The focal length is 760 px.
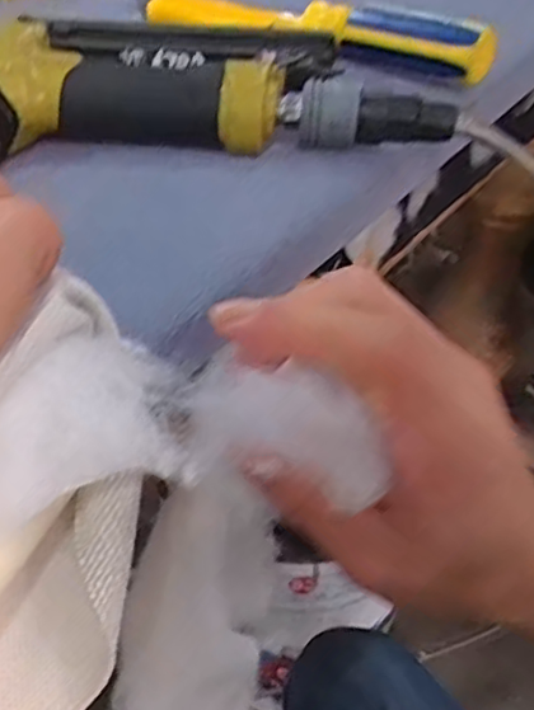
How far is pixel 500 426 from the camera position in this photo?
233 millimetres

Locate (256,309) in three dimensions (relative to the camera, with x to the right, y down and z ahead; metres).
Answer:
(-0.004, -0.010, 0.211)

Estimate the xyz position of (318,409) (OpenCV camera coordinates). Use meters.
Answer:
(0.014, 0.018, 0.228)

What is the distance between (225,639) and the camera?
31.8cm

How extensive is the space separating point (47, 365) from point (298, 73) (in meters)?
0.305

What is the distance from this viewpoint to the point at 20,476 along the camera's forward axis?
0.186m

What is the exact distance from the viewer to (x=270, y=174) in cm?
39.7

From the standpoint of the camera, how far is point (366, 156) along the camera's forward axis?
1.349 ft

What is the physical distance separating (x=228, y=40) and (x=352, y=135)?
0.372ft

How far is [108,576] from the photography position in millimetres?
223

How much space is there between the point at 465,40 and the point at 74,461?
0.353 meters

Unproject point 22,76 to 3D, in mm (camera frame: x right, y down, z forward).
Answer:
(-122, -131, 396)

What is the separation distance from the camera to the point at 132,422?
0.660 feet

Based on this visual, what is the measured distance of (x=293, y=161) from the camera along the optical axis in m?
0.403

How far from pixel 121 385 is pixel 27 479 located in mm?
36

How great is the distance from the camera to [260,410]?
0.230 m
